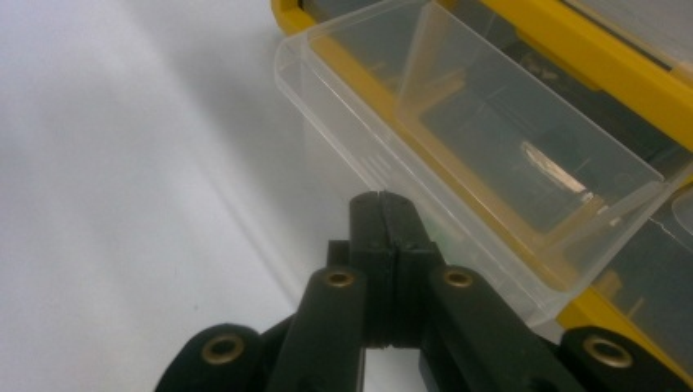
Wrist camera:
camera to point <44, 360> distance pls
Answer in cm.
I'd say 15.8 cm.
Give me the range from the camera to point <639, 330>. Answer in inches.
It's 6.4 in away.
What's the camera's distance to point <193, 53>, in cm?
About 26.3 cm from the camera.
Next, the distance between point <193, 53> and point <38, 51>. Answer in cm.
Somewhere around 10.4 cm.
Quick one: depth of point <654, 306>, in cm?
That's 15.4 cm.
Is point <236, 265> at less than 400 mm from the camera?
yes
